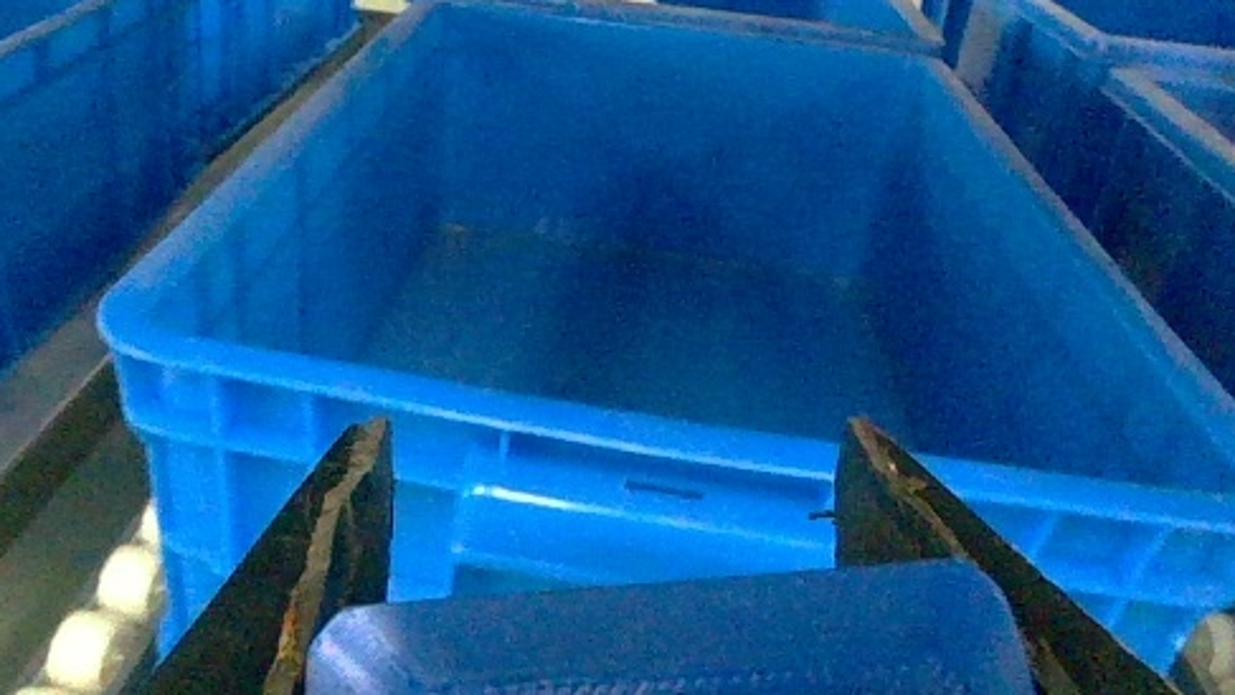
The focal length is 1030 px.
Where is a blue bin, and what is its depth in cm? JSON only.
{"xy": [229, 298], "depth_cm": 35.2}
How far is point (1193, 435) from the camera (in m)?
0.286
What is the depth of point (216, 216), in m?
0.349
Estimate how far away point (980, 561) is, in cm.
7.3
